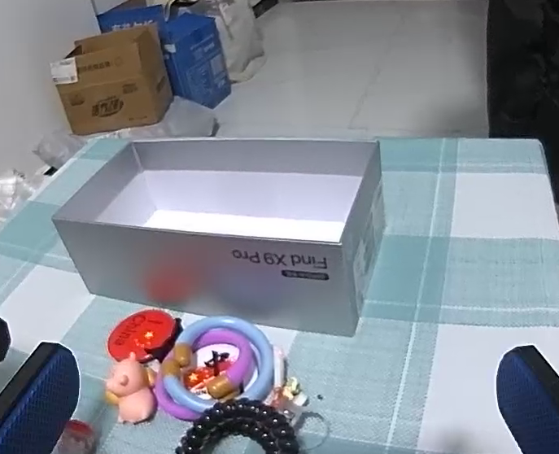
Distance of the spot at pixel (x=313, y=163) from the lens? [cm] Its depth is about 31.3 centimeters.
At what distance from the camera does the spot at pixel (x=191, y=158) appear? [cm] 34.3 centimeters or so.
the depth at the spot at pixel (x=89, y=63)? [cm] 115.0 centimeters from the camera.
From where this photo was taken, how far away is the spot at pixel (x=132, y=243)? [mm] It's 268 millimeters away.
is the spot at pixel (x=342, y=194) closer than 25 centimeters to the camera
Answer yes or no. no
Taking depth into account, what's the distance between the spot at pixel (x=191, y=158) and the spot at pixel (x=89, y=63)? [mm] Close to 978 millimeters.
